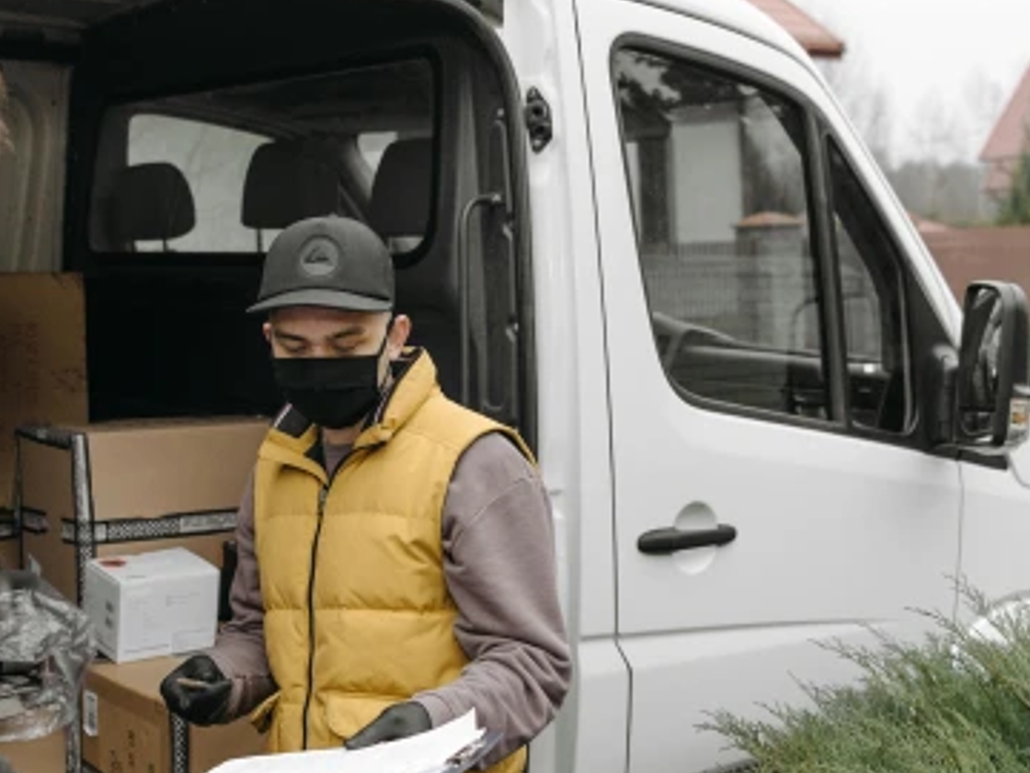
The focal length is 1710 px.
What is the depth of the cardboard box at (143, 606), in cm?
373.2
